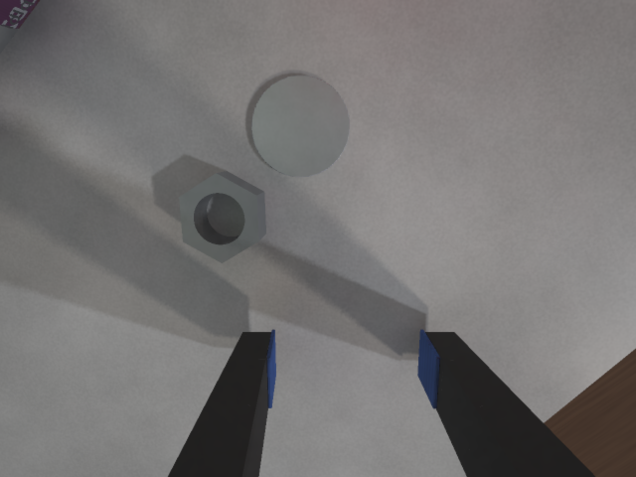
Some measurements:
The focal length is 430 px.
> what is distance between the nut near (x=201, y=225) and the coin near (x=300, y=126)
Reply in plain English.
It comes to 0.035 m.
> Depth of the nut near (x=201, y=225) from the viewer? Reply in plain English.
Roughly 0.109 m.
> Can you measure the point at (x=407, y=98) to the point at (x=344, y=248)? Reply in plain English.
Straight line: 0.040 m.
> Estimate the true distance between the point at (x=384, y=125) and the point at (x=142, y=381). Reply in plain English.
About 0.099 m apart.
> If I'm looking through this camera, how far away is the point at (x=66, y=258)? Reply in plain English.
It's roughly 0.119 m from the lens.
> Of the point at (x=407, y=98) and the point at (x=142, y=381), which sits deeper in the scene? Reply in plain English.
The point at (x=142, y=381) is more distant.
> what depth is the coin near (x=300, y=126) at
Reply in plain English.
Around 0.106 m.
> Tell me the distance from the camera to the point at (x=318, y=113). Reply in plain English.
I'd say 0.105 m.
